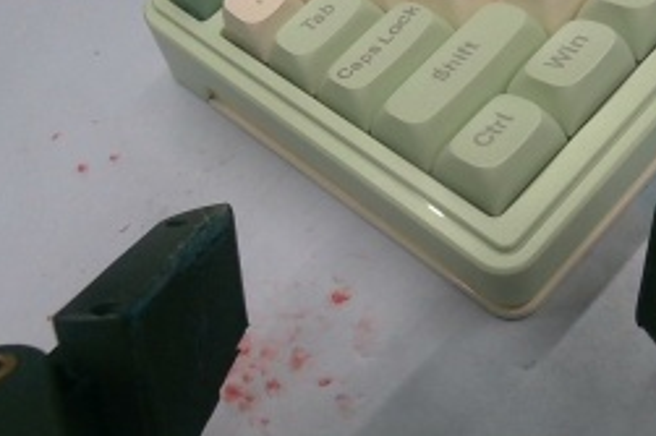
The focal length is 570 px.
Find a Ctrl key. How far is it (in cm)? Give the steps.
Position in the image: (500, 152)
Opposite edges: (463, 194), (538, 107)
Apparent size = √((538 - 463)² + (194 - 107)²) = 115 px
True size ≈ 2.2 cm
Distance from the camera = focal length · true size / apparent size = 570 · 2.2 / 115 = 10.9 cm
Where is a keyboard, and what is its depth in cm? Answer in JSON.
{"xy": [479, 92], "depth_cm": 11.9}
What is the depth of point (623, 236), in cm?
12.5
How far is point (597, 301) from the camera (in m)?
0.121
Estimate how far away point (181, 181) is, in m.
0.170
